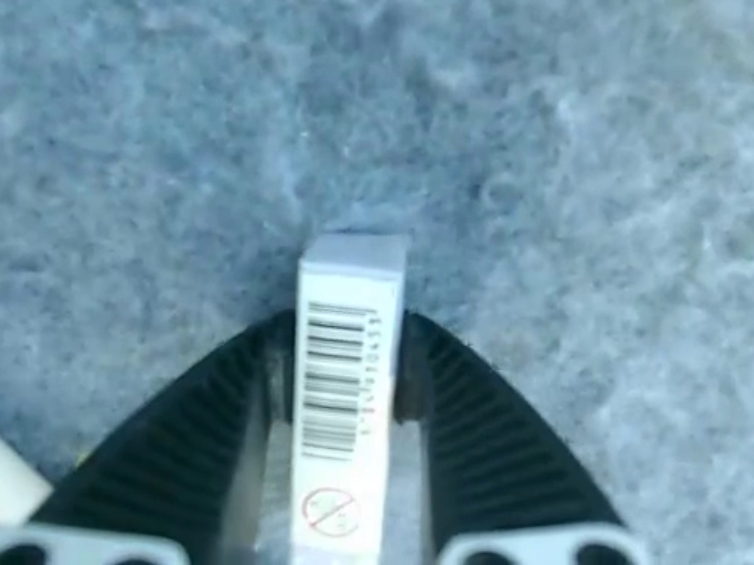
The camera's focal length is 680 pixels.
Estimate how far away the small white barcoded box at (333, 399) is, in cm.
10.4
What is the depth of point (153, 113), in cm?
10.8
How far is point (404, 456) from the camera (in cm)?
12.6
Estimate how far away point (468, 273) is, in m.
0.117
